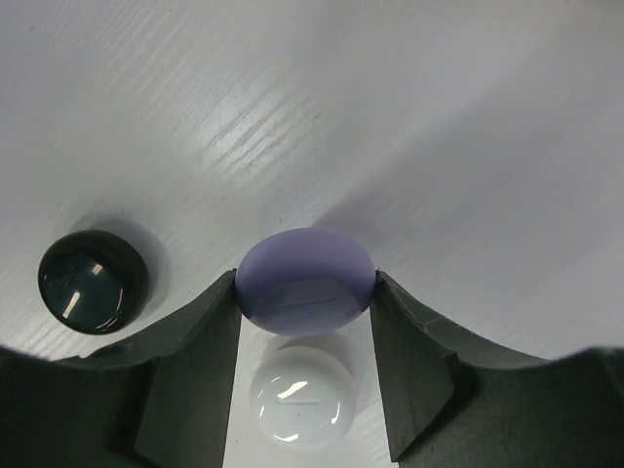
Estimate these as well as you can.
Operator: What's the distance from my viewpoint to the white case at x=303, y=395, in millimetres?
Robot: 165 mm
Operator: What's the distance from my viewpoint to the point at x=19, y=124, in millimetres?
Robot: 172 mm
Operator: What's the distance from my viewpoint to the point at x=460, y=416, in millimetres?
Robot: 62 mm
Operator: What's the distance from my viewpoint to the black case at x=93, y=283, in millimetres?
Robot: 164 mm
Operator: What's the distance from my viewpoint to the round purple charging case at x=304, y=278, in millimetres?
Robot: 123 mm
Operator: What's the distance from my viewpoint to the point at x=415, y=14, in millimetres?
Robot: 143 mm
